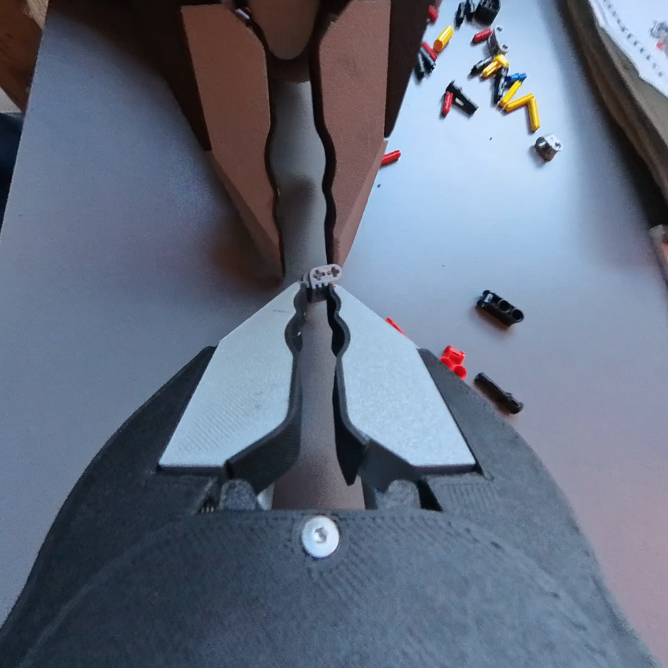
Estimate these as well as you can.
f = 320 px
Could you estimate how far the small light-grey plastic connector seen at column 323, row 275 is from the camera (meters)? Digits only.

0.144

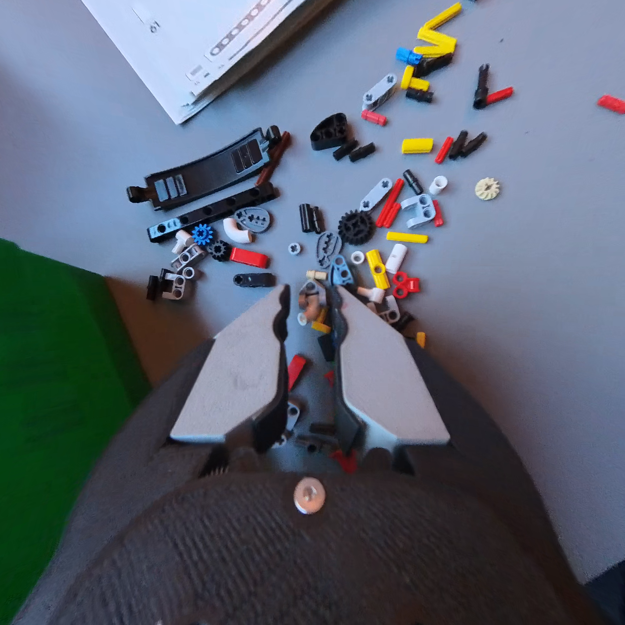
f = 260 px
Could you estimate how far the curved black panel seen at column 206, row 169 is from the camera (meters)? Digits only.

0.172

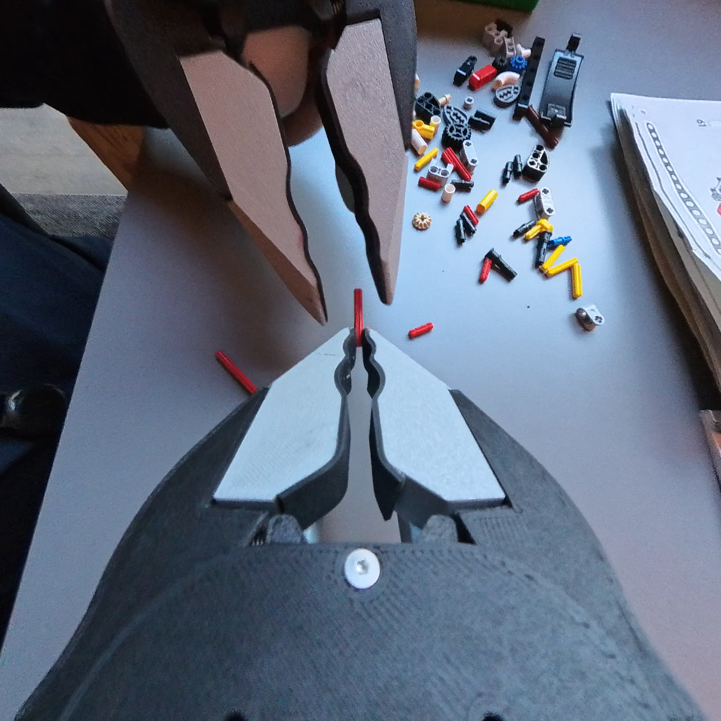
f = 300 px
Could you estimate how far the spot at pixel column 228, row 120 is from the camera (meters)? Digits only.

0.104

